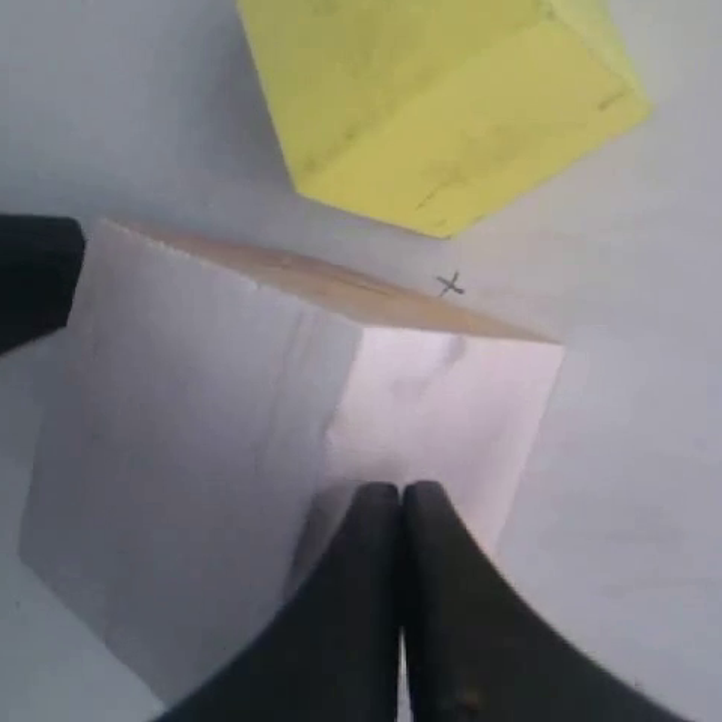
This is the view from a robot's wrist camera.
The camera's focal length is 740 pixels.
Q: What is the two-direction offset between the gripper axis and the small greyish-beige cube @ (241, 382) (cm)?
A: Needs 2.7 centimeters left and 2.1 centimeters up to point at the small greyish-beige cube @ (241, 382).
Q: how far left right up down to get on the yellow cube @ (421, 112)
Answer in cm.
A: Roughly 0.5 centimeters right and 6.4 centimeters up.
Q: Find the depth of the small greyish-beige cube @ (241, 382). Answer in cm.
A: 12.8 centimeters from the camera.
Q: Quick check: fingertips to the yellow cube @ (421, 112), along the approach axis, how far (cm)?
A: About 4.3 centimeters along the axis.
